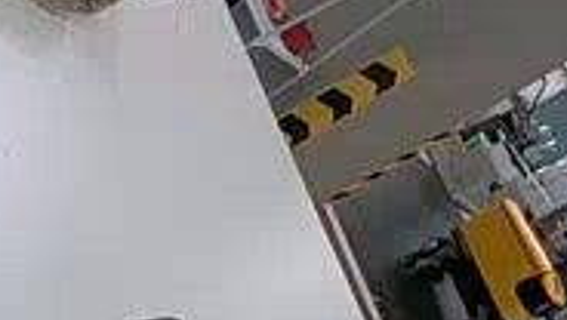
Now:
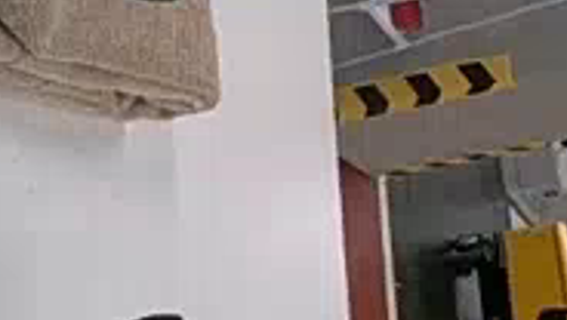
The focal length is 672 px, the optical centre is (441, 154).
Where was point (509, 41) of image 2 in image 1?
[396, 34]
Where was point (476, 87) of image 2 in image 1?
[382, 86]
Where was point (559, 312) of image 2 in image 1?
[533, 280]
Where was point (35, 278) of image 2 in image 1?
[78, 113]
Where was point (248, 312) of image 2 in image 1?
[228, 171]
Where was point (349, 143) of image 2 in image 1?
hidden
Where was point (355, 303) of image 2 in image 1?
out of view
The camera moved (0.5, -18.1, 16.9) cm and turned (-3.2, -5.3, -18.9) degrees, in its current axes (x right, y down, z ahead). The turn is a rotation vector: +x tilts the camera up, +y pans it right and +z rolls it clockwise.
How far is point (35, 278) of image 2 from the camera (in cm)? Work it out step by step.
In image 1: (78, 113)
Lens distortion: small
With the camera's turn undone = (78, 113) rotated by (3.2, 5.3, 18.9) degrees = (188, -24)
Parallax in y = -24 − 278 = -302 px
Pixels from centre = -24 − 154 = -178 px
Depth = (focal length × move down − pixels from centre × move ahead) / parallax = (672 × (-18.1) − (-178) × 16.9) / (-302) = (-12163.2 − (-3008.2)) / (-302) = -9155 / (-302) = 30.3 cm
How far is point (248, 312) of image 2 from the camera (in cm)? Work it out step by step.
In image 1: (228, 171)
Lens distortion: small
With the camera's turn undone = (228, 171) rotated by (3.2, 5.3, 18.9) degrees = (305, 76)
Parallax in y = 76 − 312 = -236 px
Pixels from centre = 76 − 154 = -78 px
Depth = (focal length × move down − pixels from centre × move ahead) / parallax = (672 × (-18.1) − (-78) × 16.9) / (-236) = (-12163.2 − (-1318.2)) / (-236) = -10845 / (-236) = 46.0 cm
